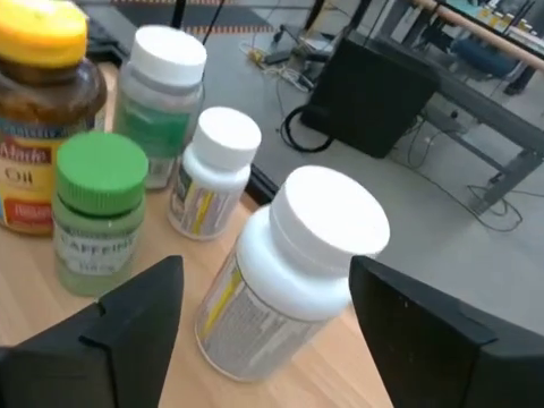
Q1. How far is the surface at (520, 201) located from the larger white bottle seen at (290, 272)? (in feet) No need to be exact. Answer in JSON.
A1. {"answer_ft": 10}

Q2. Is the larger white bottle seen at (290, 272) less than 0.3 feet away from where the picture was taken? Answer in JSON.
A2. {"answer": false}

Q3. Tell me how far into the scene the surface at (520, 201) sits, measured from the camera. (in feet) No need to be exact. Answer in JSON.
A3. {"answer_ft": 9}

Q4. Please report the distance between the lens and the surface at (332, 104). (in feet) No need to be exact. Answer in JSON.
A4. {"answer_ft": 7}

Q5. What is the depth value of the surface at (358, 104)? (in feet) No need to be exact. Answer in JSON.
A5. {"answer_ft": 7}

